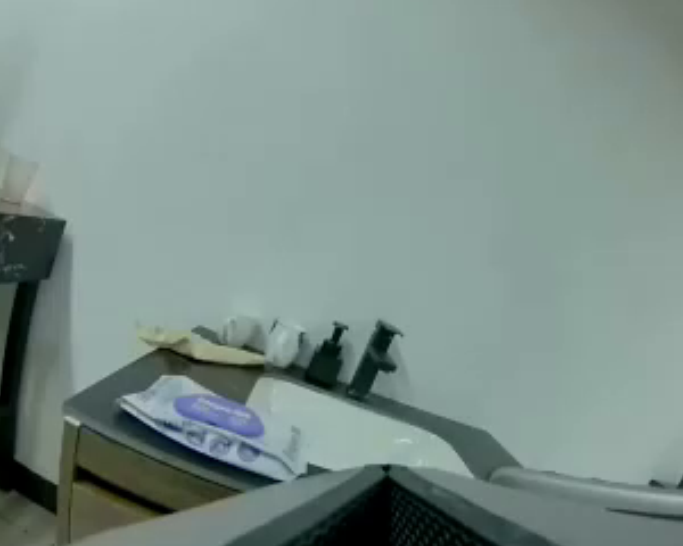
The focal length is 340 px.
the spot at <558, 226> range from camera: 814 mm
the spot at <301, 103> depth from viewpoint: 772 mm
the wipes pack at <208, 415> z distance from camera: 373 mm
